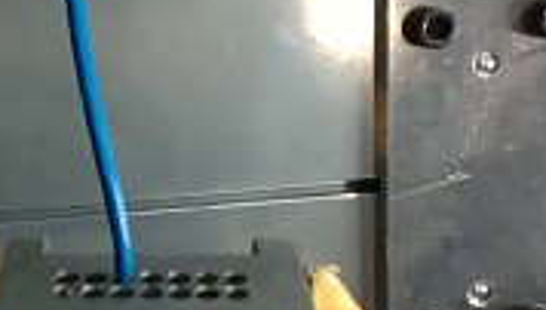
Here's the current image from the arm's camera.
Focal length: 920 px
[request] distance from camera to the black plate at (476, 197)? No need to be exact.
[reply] Depth: 25 cm.
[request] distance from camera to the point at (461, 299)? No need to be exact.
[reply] Depth: 25 cm.
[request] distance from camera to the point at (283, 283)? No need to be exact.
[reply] Depth: 12 cm.
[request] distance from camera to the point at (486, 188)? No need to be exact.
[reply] Depth: 25 cm.
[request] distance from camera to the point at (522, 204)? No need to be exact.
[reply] Depth: 25 cm.
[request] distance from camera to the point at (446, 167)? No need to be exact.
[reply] Depth: 24 cm.
